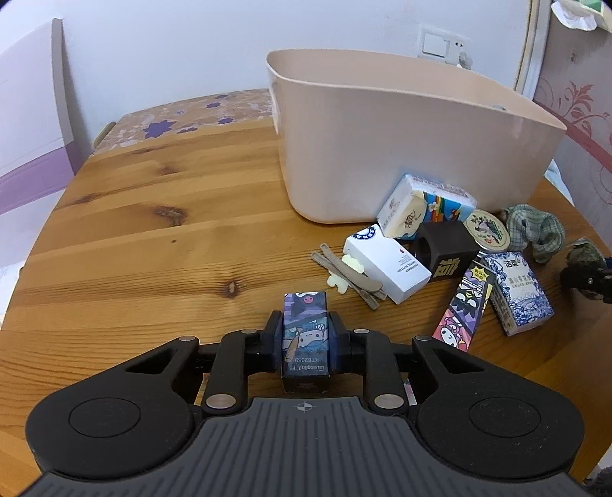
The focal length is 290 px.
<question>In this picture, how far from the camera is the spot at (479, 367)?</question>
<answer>0.07 m.</answer>
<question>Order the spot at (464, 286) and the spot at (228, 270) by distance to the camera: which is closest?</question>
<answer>The spot at (464, 286).</answer>
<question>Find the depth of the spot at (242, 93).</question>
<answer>0.51 m.</answer>
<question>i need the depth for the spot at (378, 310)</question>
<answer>0.18 m.</answer>
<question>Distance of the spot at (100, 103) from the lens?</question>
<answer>0.45 m.</answer>
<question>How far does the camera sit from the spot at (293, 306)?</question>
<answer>0.14 m.</answer>
